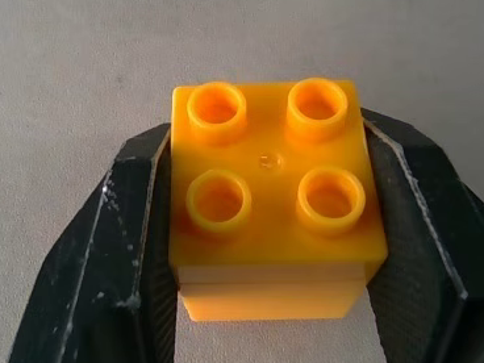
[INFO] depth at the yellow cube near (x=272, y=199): 8.0 cm
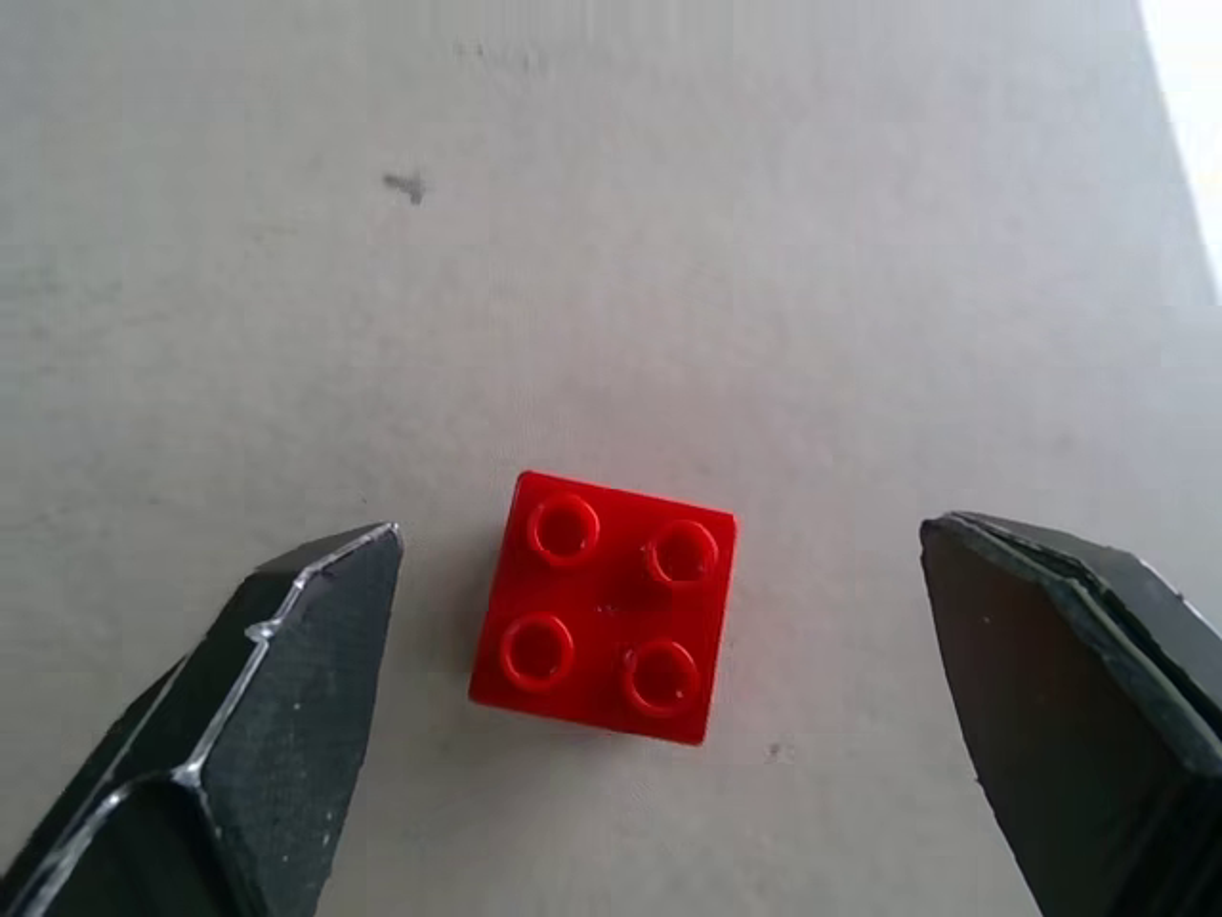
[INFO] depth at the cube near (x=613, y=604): 10.2 cm
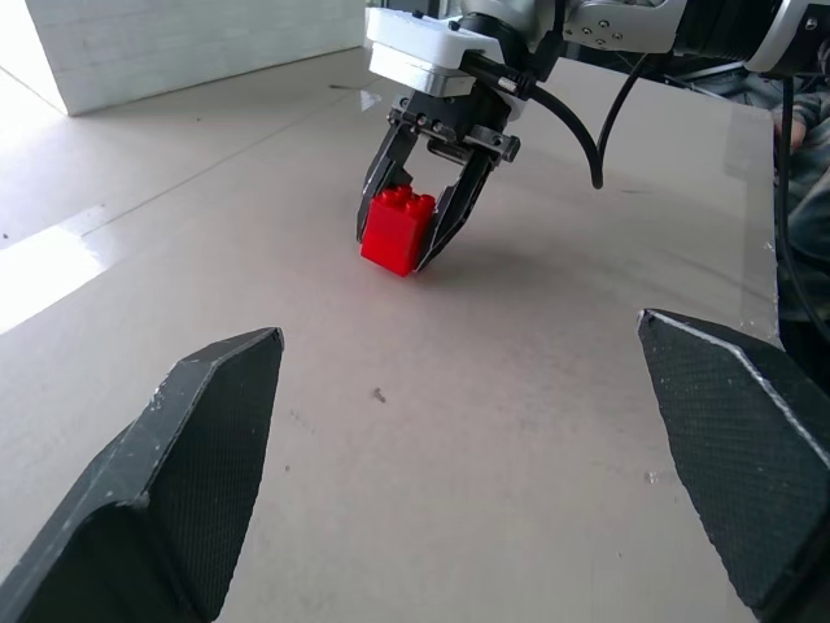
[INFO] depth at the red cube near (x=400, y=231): 28.4 cm
